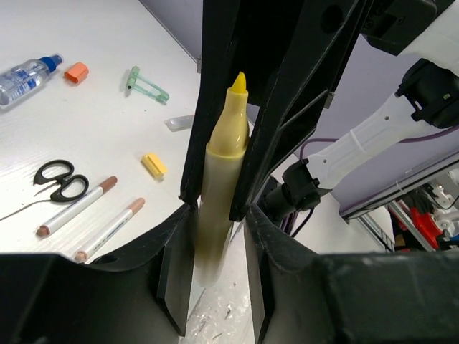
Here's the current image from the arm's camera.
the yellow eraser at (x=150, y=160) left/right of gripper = left
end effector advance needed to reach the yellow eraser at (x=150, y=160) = 22.5 centimetres
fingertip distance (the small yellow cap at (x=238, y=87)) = 7.2 centimetres
